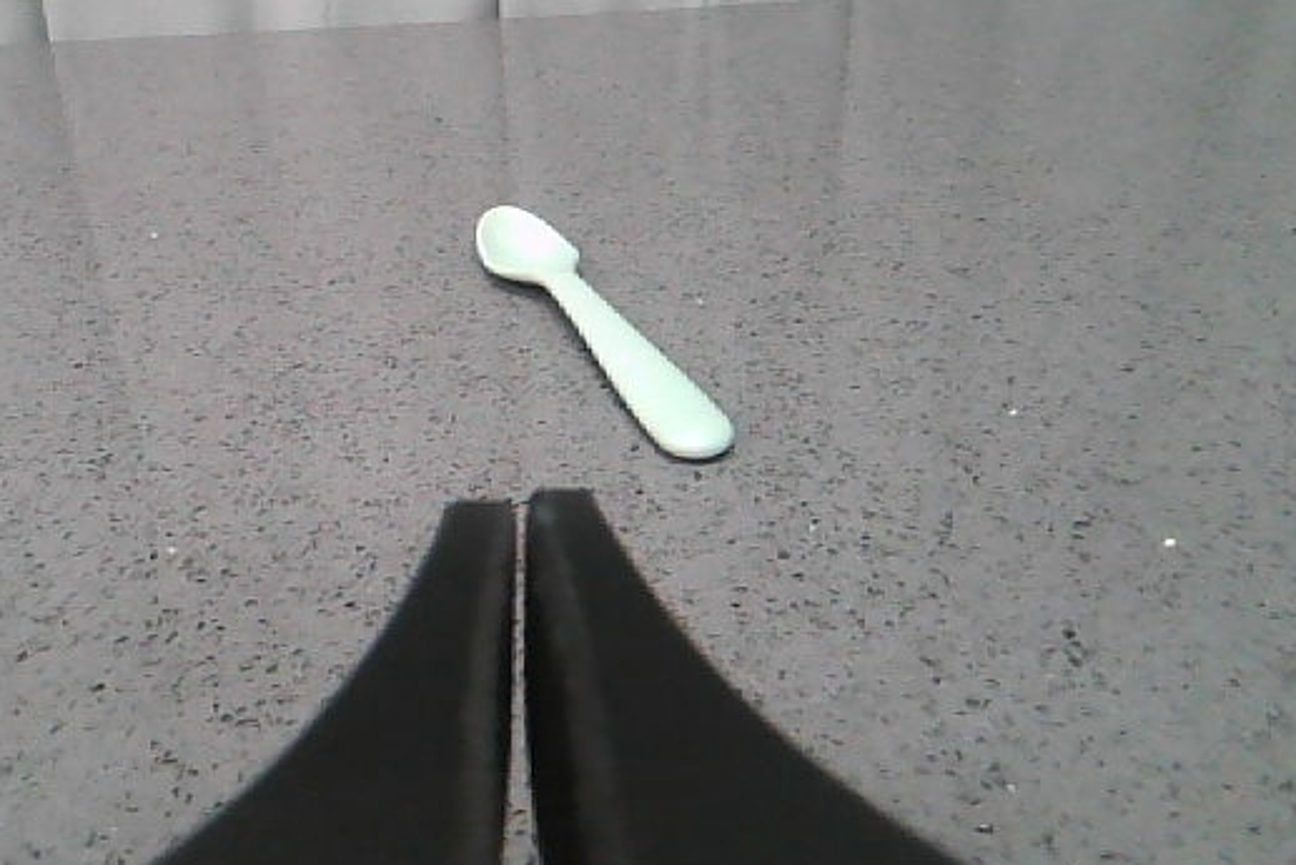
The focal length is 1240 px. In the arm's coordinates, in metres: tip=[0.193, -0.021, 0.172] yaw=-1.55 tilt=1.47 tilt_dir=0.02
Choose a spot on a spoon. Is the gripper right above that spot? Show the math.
Spoon: at (525, 249)
Going straight down, the gripper lands: below the image
Error right in the image ≈ 0.010 m
Error up in the image ≈ 0.287 m
Image right, in the arm's axes = (cos(yaw), sin(yaw)) = (cos(-1.55), sin(-1.55)) = (0.021, -1.000)
Image up, in the arm's axes = (-sin(yaw), cos(yaw)) = (1.000, 0.021)
Move = error right × image right + error up × image up = 0.010 × (0.021, -1.000) + 0.287 × (1.000, 0.021) = (0.287, -0.004) m
New position = tip + move = (0.193, -0.021) + (0.287, -0.004) = (0.480, -0.025) m
Length of the move = √(0.287² + (-0.004)²) = 0.287 m
Lined up (within 0.02 m)? 0.287 ≥ 0.02, so no
